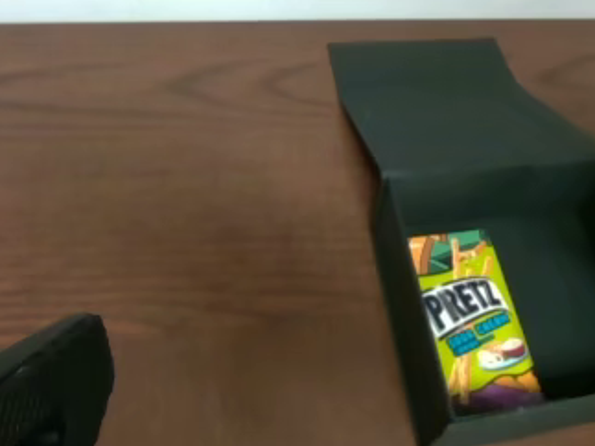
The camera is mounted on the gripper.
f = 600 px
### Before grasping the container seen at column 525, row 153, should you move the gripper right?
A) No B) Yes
B

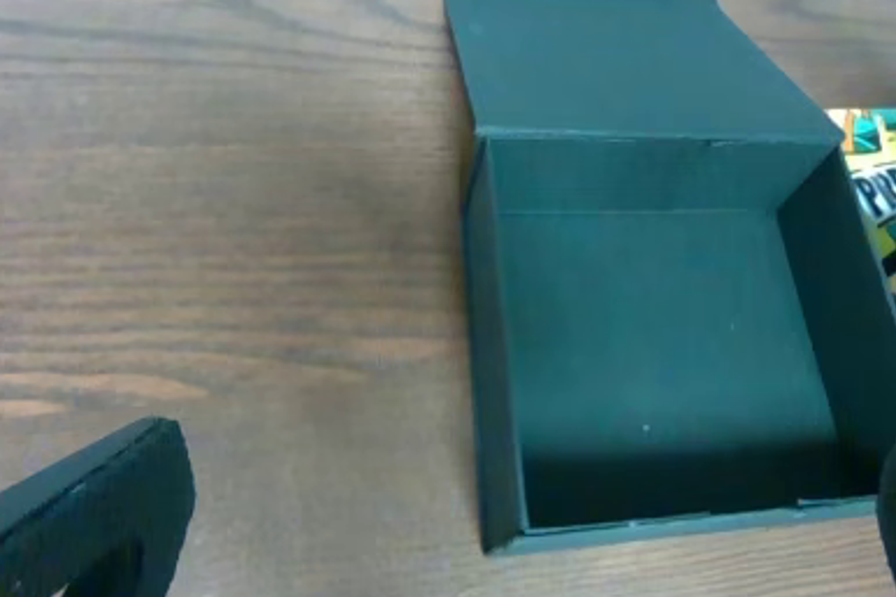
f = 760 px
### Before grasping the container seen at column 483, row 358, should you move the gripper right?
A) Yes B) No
B

